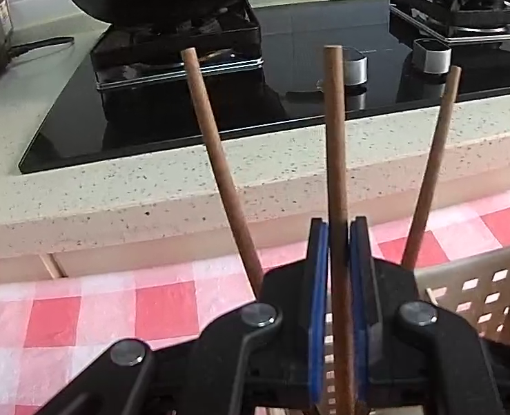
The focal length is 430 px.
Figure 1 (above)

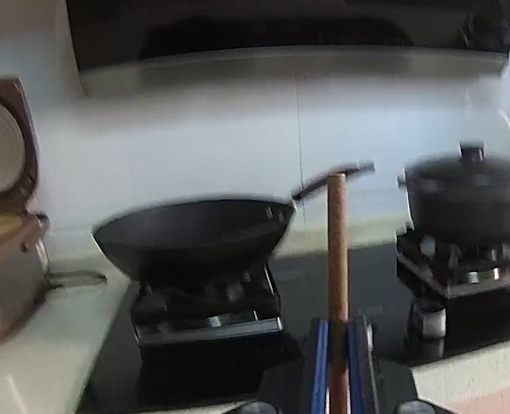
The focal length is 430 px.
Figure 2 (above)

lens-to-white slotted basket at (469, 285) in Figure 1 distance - 18 cm
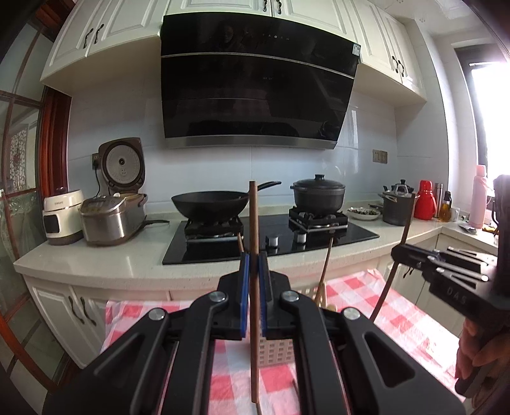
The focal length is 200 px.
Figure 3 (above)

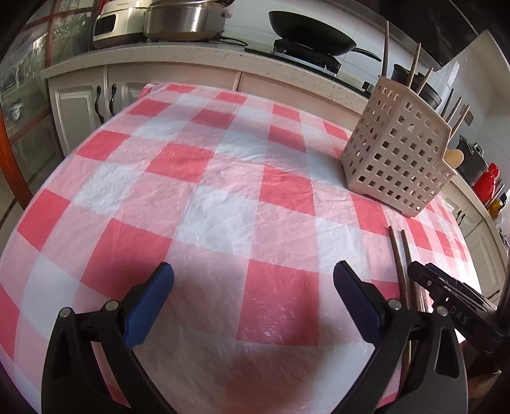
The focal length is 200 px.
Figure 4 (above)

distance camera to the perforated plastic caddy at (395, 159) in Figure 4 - 18 cm
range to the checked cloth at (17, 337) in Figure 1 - 34 cm
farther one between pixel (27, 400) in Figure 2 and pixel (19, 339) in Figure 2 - pixel (19, 339) in Figure 2
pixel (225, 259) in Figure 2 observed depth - 55 cm
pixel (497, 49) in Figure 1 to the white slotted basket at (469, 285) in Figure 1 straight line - 46 cm
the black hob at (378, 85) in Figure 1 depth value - 43 cm
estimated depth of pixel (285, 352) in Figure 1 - 8 cm
